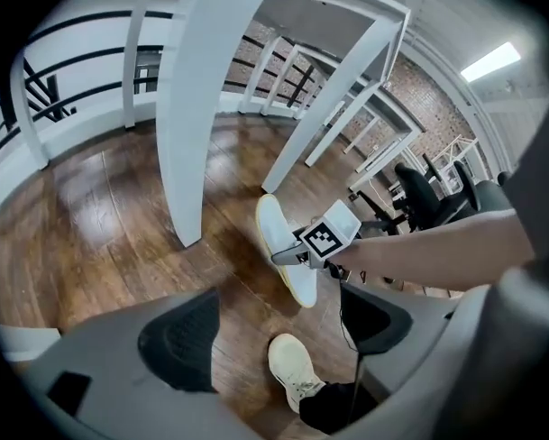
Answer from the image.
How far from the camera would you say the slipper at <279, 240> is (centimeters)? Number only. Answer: 36.9
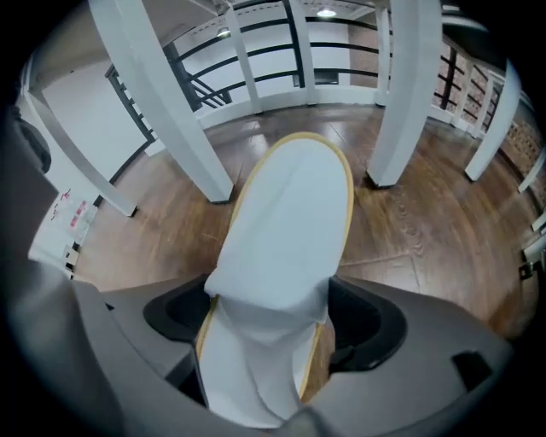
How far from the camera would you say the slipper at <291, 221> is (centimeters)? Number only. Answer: 9.4
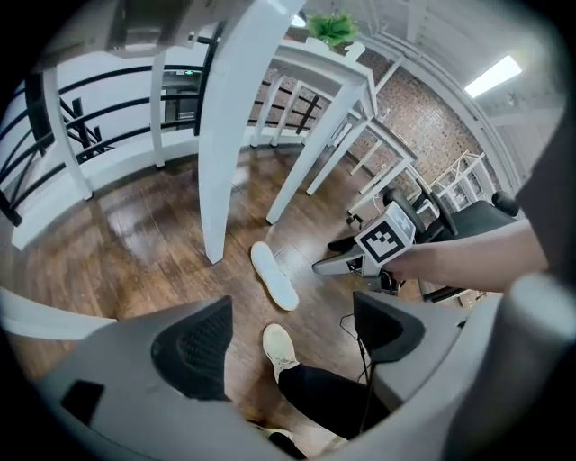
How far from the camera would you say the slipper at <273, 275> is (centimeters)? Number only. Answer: 63.1
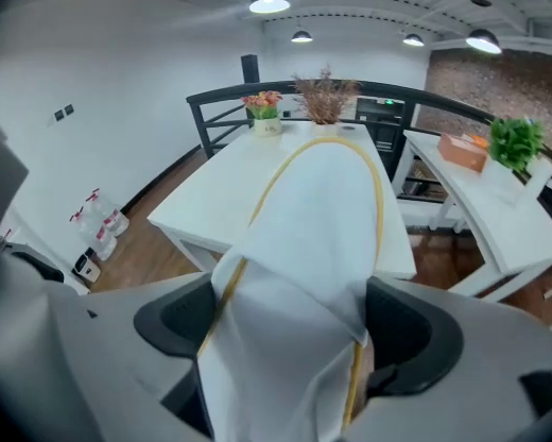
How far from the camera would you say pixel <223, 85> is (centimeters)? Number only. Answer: 283.6
